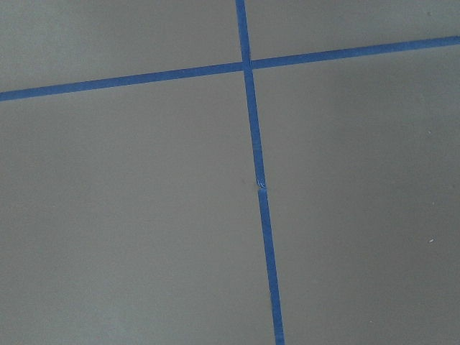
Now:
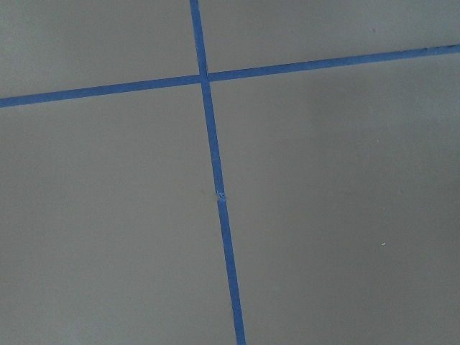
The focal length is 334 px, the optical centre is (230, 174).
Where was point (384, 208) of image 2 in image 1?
[434, 203]
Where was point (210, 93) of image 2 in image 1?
[252, 80]
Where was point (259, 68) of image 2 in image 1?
[304, 55]
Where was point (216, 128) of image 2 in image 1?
[258, 117]
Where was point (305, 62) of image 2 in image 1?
[353, 49]
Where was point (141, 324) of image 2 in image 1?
[180, 310]
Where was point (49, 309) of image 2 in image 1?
[92, 291]
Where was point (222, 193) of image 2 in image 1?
[263, 183]
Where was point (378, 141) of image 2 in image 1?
[429, 132]
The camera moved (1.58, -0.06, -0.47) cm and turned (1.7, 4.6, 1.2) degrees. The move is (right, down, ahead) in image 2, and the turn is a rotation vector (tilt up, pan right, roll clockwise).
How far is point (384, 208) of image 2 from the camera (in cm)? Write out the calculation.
Same point in image 1: (434, 203)
Lens distortion: small
With the camera's turn undone = (434, 203) rotated by (-1.7, -4.6, -1.2) degrees = (400, 208)
Parallax in x = 400 − 384 = 16 px
Pixels from centre = 400 − 230 = 170 px
Depth = (focal length × move right − pixels from centre × move ahead) / parallax = (334 × 1.58 − 170 × (-0.47)) / 16 = (527.72 − (-79.9)) / 16 = 607.62 / 16 = 38.0 cm
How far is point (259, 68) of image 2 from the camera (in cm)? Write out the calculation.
Same point in image 1: (304, 55)
Lens distortion: small
With the camera's turn undone = (304, 55) rotated by (-1.7, -4.6, -1.2) degrees = (273, 66)
Parallax in x = 273 − 259 = 14 px
Pixels from centre = 273 − 230 = 43 px
Depth = (focal length × move right − pixels from centre × move ahead) / parallax = (334 × 1.58 − 43 × (-0.47)) / 14 = (527.72 − (-20.21)) / 14 = 547.93 / 14 = 39.1 cm
